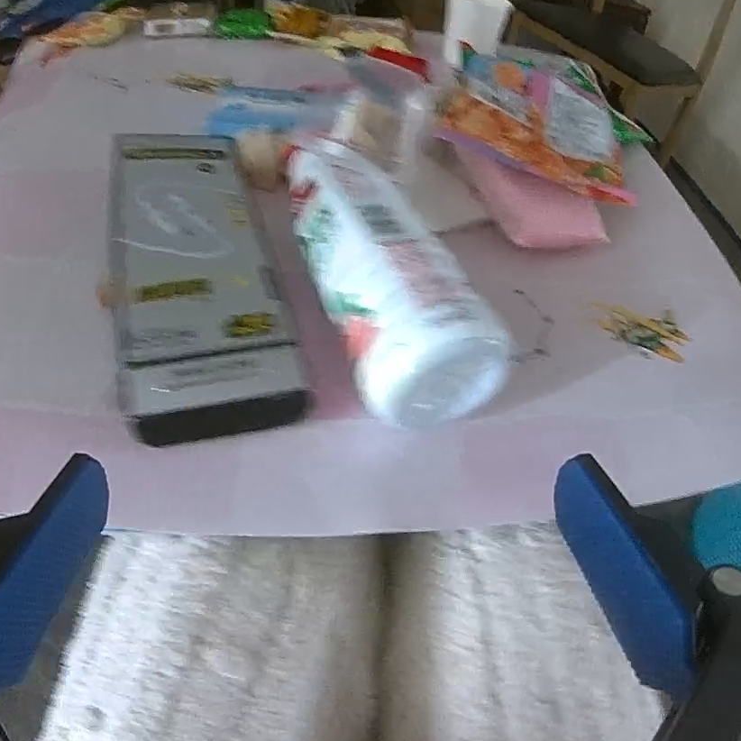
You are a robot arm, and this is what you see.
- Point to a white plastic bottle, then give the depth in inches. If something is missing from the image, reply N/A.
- (397, 282), 9.0 inches
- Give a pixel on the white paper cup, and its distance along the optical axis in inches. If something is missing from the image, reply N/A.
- (474, 21), 20.4 inches
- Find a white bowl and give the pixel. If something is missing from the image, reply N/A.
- N/A
